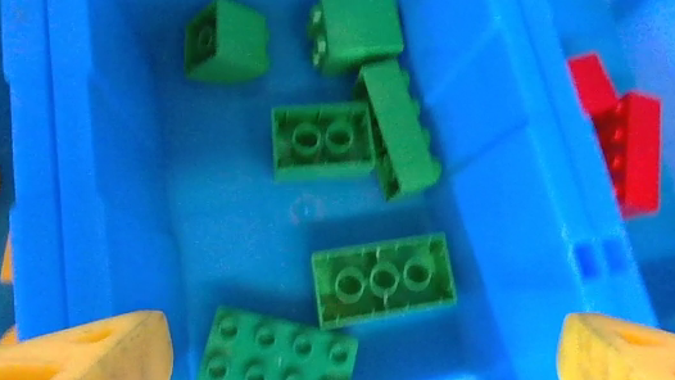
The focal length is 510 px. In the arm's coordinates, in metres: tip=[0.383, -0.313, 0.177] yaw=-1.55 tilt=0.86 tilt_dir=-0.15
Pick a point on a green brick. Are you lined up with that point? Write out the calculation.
Green brick: pixel (259, 357)
Going straight down, the gripper lands at: (299, 313)
Gap right in the image ≈ -0.016 m
Gap up in the image ≈ -0.019 m
Image right, in the arm's axes = (cos(yaw), sin(yaw)) = (cos(-1.55), sin(-1.55)) = (0.021, -1.000)
Image up, in the arm's axes = (-sin(yaw), cos(yaw)) = (1.000, 0.021)
Move = gap right × image right + gap up × image up = -0.016 × (0.021, -1.000) + (-0.019) × (1.000, 0.021) = (-0.019, 0.016) m
New position = tip + move = (0.383, -0.313) + (-0.019, 0.016) = (0.364, -0.297) m
Length of the move = √((-0.019)² + 0.016²) = 0.025 m
Lined up (within 0.02 m)? 0.025 ≥ 0.02, so no
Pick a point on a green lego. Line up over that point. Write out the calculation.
Green lego: pixel (225, 45)
Going straight down, the gripper lands at: (299, 313)
Gap right in the image ≈ -0.044 m
Gap up in the image ≈ 0.121 m
Image right, in the arm's axes = (cos(yaw), sin(yaw)) = (cos(-1.55), sin(-1.55)) = (0.021, -1.000)
Image up, in the arm's axes = (-sin(yaw), cos(yaw)) = (1.000, 0.021)
Move = gap right × image right + gap up × image up = -0.044 × (0.021, -1.000) + 0.121 × (1.000, 0.021) = (0.120, 0.047) m
New position = tip + move = (0.383, -0.313) + (0.120, 0.047) = (0.503, -0.266) m
Length of the move = √(0.120² + 0.047²) = 0.129 m
Already lined up (within 0.02 m)? 0.129 ≥ 0.02, so no
